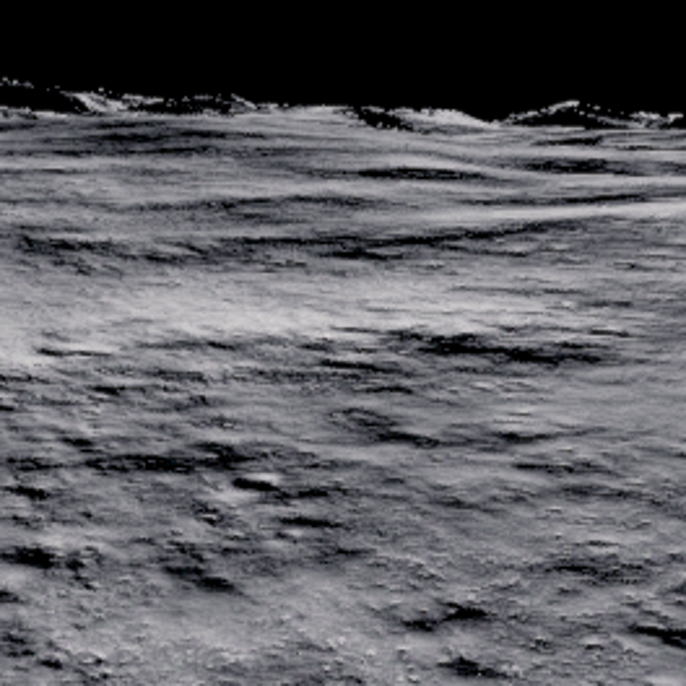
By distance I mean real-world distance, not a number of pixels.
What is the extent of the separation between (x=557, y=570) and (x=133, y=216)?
134 feet

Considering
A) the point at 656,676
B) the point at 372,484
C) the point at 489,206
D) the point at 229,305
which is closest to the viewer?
the point at 656,676

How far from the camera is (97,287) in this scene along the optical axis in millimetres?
31147

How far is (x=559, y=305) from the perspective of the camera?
2595 centimetres

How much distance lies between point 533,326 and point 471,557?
45.2ft

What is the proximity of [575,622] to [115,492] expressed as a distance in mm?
7556

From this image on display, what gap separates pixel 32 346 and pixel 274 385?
25.5ft

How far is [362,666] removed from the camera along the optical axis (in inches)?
332

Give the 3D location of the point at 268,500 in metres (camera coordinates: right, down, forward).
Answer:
(-1.14, 2.48, 12.69)

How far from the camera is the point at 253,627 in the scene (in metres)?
9.25

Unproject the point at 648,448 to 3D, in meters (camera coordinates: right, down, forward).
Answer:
(5.27, 1.87, 14.10)

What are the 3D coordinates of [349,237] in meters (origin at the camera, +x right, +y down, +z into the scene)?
(0.36, -4.81, 41.26)

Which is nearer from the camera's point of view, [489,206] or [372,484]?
[372,484]

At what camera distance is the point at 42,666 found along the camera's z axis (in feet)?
28.4

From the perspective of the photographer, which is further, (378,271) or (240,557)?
(378,271)

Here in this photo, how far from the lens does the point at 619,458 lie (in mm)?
13708

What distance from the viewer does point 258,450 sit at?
14.9 meters

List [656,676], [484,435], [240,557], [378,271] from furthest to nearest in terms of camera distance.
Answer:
[378,271] → [484,435] → [240,557] → [656,676]

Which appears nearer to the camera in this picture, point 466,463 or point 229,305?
point 466,463

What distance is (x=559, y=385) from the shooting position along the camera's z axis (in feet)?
59.2

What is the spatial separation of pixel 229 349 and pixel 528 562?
13270 millimetres

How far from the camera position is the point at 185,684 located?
8266 millimetres

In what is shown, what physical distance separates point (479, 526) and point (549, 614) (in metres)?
2.40
